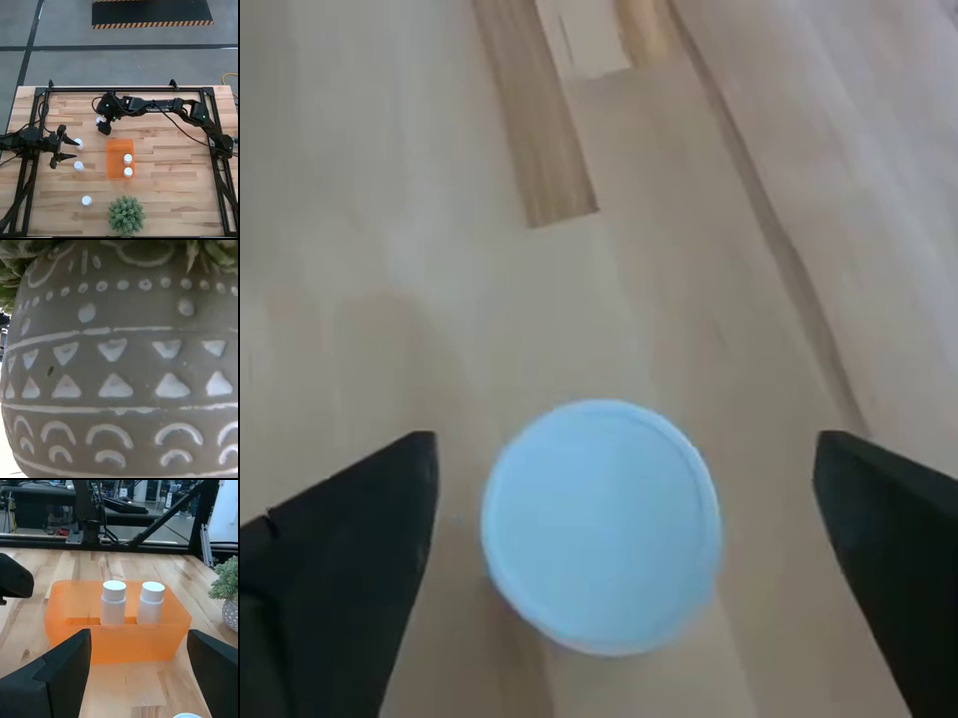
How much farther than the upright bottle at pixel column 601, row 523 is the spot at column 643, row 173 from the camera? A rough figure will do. by 4 in
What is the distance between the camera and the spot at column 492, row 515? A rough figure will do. Its depth is about 4 in.
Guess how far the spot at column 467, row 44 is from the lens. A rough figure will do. 9 in.
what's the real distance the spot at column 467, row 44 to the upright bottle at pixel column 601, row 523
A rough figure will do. My estimate is 8 in.
